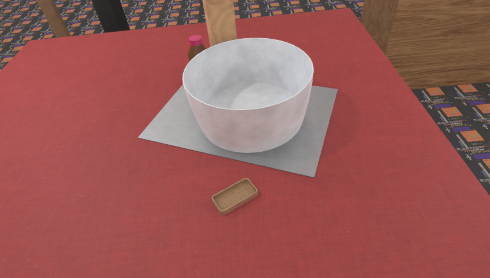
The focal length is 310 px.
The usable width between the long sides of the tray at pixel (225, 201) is 3.5 centimeters.
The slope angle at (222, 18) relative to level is 90 deg.
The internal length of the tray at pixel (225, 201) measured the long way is 7.1 centimeters.
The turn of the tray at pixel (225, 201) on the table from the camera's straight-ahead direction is 62 deg.
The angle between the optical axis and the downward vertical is 46 deg.
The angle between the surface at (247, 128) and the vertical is 5 deg.
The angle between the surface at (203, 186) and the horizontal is 0 deg.
